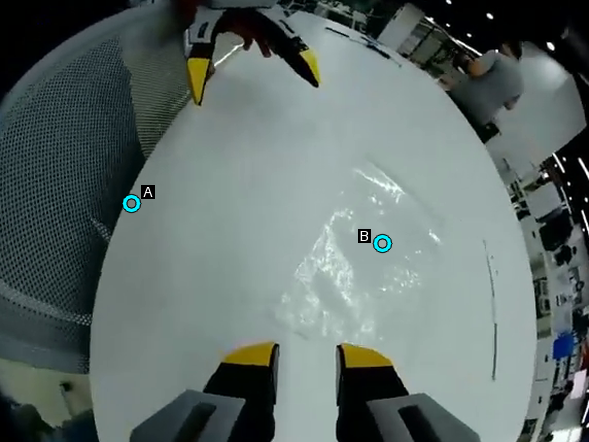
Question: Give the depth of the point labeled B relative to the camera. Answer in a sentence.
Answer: It's about 22.7 centimetres away.

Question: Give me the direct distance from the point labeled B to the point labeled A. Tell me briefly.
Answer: Approximately 25.7 centimetres.

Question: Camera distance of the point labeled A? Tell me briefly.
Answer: 15.6 centimetres or so.

